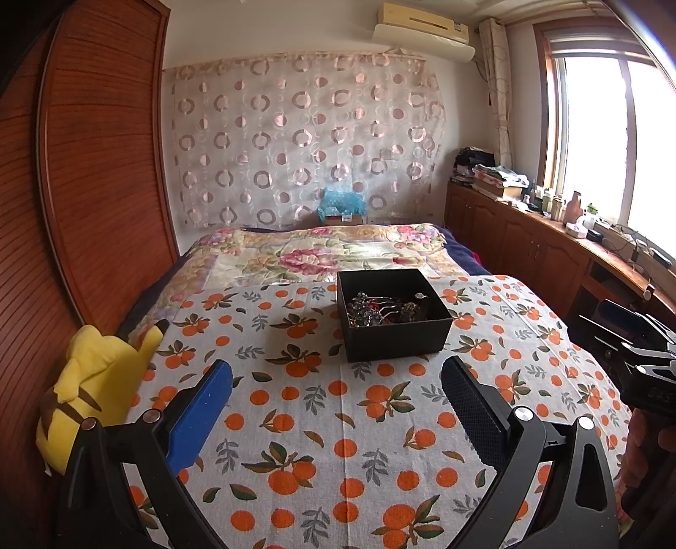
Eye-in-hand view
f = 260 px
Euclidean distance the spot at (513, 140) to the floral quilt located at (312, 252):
6 ft
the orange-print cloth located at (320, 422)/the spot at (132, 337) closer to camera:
The orange-print cloth located at (320, 422)
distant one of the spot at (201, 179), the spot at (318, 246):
The spot at (201, 179)
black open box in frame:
Yes
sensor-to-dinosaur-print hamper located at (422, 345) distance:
Not in frame
